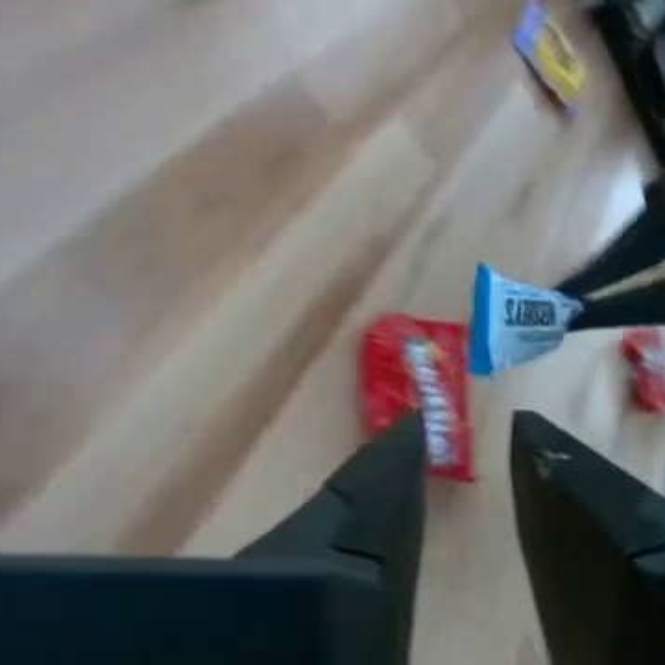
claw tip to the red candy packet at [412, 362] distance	0.152 m
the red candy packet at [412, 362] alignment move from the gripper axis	left 0.014 m; down 0.044 m
